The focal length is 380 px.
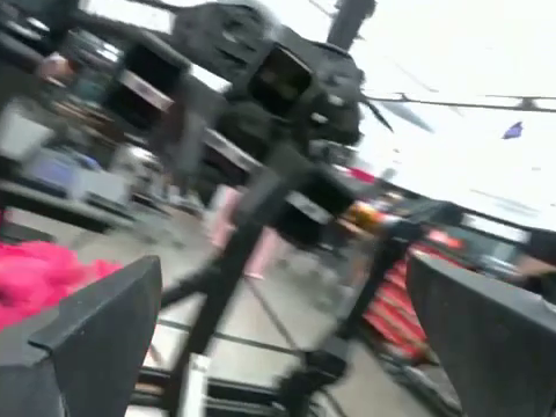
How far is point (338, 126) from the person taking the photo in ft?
1.033

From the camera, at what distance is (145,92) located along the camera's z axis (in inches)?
9.47

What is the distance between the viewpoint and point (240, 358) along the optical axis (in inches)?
94.09

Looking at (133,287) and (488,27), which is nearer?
(133,287)

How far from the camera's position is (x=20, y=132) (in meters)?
1.042

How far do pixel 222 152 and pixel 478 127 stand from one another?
516.3 cm

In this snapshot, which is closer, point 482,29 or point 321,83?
point 321,83

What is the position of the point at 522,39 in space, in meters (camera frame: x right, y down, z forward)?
(1.985, -1.372, 3.214)

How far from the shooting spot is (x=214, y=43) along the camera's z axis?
318mm

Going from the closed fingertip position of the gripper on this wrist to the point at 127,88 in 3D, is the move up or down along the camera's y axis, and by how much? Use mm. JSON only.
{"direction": "up", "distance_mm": 99}

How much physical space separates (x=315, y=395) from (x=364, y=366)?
2792 mm

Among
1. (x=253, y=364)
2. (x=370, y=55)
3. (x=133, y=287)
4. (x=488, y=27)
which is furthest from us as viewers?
(x=370, y=55)

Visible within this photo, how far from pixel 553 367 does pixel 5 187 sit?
1.055 m

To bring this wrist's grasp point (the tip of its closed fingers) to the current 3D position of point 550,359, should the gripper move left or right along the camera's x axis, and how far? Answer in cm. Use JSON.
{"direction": "right", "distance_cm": 4.4}

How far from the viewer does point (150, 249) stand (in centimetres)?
322.7

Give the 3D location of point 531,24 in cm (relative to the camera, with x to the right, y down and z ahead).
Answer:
(192.0, -140.0, 301.7)

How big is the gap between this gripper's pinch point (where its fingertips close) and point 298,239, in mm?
177

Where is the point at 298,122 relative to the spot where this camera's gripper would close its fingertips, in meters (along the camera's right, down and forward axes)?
(0.014, -0.087, 0.183)

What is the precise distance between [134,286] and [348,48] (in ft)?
1.551

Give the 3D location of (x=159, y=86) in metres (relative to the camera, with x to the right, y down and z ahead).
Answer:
(-0.078, -0.080, 0.240)

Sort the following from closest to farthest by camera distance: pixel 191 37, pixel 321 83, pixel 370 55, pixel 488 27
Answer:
pixel 321 83
pixel 191 37
pixel 488 27
pixel 370 55

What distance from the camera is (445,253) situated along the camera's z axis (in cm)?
322.8

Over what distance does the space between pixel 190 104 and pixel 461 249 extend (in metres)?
3.347

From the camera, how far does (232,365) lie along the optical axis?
2273mm

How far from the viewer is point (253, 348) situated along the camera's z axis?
2606 mm

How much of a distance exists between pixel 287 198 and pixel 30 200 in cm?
87.4

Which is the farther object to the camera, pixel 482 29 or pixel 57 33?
pixel 482 29
